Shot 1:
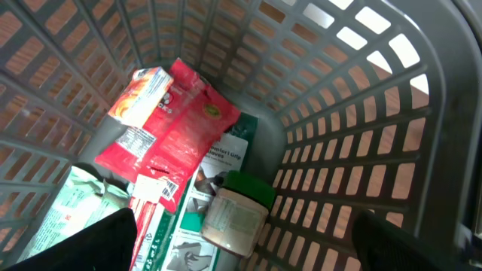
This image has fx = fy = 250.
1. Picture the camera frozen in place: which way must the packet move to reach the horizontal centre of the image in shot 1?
right
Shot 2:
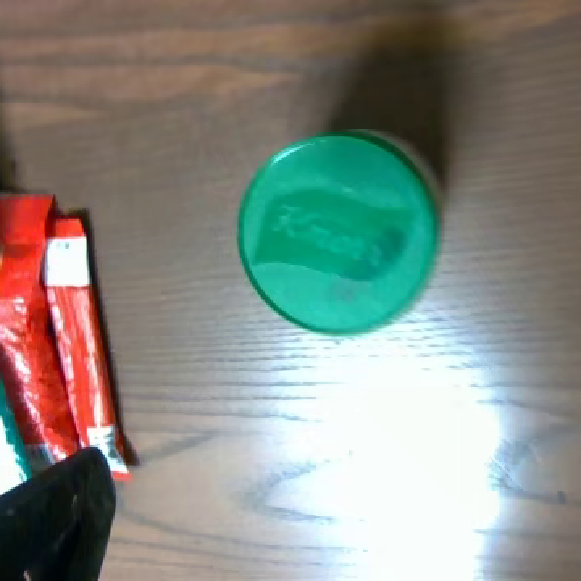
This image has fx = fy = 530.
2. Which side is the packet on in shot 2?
left
